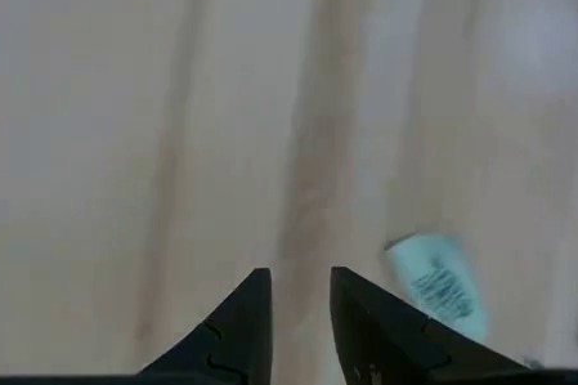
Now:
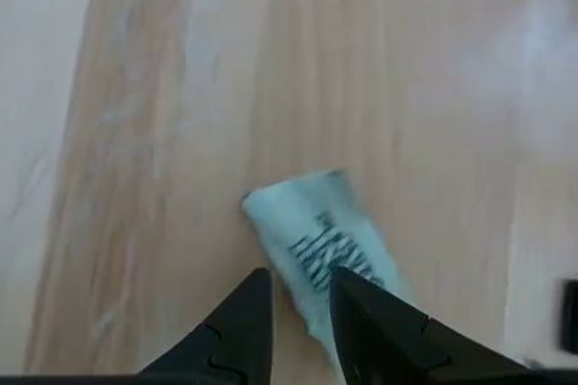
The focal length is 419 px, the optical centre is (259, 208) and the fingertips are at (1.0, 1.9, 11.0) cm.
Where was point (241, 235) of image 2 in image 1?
[382, 273]
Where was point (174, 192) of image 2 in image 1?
[336, 247]
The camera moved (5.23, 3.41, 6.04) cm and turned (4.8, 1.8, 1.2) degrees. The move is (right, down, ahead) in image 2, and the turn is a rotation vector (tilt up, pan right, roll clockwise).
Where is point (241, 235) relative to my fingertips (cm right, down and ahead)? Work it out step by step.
Match in image 1: (382, 273)
Lens distortion: small
Without the rotation = (382, 273) rotated by (-4.8, -1.8, -1.2) degrees = (371, 306)
Disparity in x = 371 − 241 = 130 px
Pixels from centre = 371 − 259 = 112 px
Depth = (focal length × move right − pixels from centre × move ahead) ÷ disparity = (419 × 5.23 − 112 × 6.04) ÷ 130 = (2191.37 − 676.48) ÷ 130 = 1514.89 ÷ 130 = 11.7 cm
Right of the camera = (x − centre x) × depth ÷ focal length = (241 − 259) × 11.7 ÷ 419 = -0.5 cm
Down from the camera = (y − centre y) × depth ÷ focal length = (235 − 208) × 11.7 ÷ 419 = 0.8 cm
From the fingertips = (right, down, depth) − fingertips = (-0.5, 0.8, 11.7) − (1.0, 1.9, 11.0) = (-1.5, -1.1, 0.7) cm
If I closed now, would that point be between the fingertips? maybe
